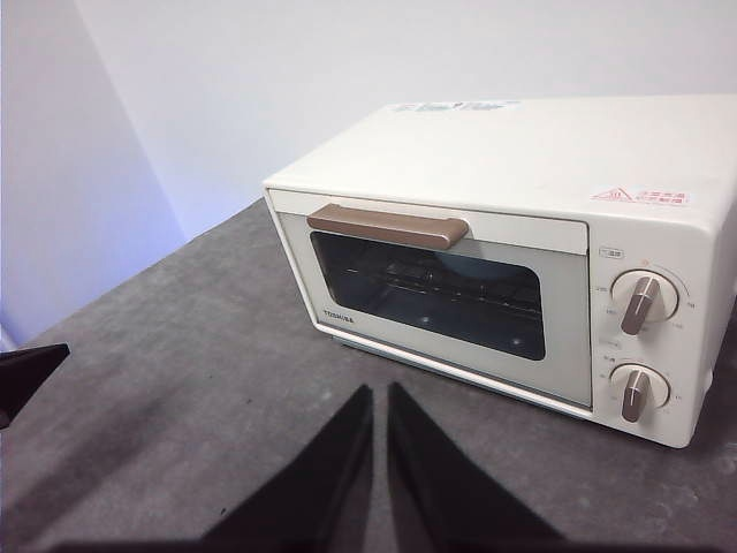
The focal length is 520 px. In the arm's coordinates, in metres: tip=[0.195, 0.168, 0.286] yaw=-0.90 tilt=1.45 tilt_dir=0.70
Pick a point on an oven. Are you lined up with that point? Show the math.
Oven: at (507, 265)
Spot straight below the gripper: below the image
Offset right in the image ≈ 0.066 m
Offset up in the image ≈ 0.225 m
Image right, in the arm's axes = (cos(yaw), sin(yaw)) = (cos(-0.90), sin(-0.90)) = (0.622, -0.783)
Image up, in the arm's axes = (-sin(yaw), cos(yaw)) = (0.783, 0.622)
Move = offset right × image right + offset up × image up = 0.066 × (0.622, -0.783) + 0.225 × (0.783, 0.622) = (0.217, 0.088) m
New position = tip + move = (0.195, 0.168) + (0.217, 0.088) = (0.412, 0.256) m
Distance to move = √(0.217² + 0.088²) = 0.234 m
Lined up (within 0.02 m)? 0.234 ≥ 0.02, so no
